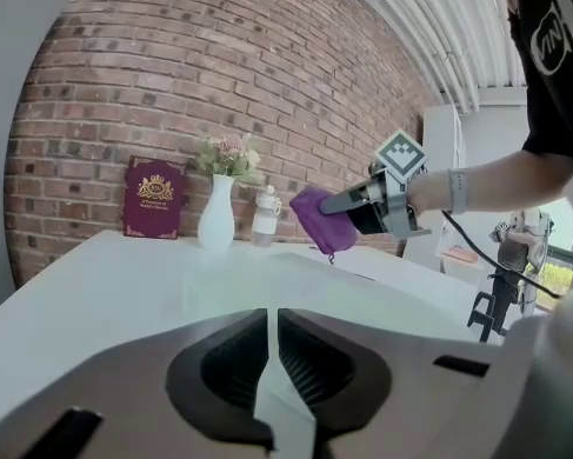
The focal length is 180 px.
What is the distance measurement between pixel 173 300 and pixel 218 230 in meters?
0.259

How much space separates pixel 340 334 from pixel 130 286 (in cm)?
30.0

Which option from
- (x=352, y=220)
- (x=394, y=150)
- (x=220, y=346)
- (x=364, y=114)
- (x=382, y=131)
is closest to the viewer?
(x=220, y=346)

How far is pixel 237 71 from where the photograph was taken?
47.0 centimetres

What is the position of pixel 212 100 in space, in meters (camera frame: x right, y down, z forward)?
(-0.231, -0.416, 0.462)

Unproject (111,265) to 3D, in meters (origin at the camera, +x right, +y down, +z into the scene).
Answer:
(-0.323, 0.071, 0.239)

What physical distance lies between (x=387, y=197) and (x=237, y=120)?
1.719 ft

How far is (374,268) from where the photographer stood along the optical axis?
0.589m

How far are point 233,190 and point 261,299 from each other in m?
0.413

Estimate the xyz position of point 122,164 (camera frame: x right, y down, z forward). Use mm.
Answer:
(-469, -188, 373)

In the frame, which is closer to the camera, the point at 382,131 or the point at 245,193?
the point at 245,193

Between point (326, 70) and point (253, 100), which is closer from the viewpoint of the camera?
point (253, 100)

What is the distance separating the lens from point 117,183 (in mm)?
376

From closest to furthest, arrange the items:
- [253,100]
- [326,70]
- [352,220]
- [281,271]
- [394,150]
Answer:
1. [394,150]
2. [352,220]
3. [281,271]
4. [253,100]
5. [326,70]

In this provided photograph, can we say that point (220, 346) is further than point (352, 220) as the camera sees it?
No

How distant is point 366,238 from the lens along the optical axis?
1.059m

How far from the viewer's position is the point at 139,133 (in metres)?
0.376

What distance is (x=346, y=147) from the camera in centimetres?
81.1

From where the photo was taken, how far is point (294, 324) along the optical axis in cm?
9.3

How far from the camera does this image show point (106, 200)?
368mm

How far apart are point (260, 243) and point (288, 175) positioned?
28.7 centimetres

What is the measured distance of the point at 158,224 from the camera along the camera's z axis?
428 millimetres

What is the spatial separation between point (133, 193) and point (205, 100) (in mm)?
362
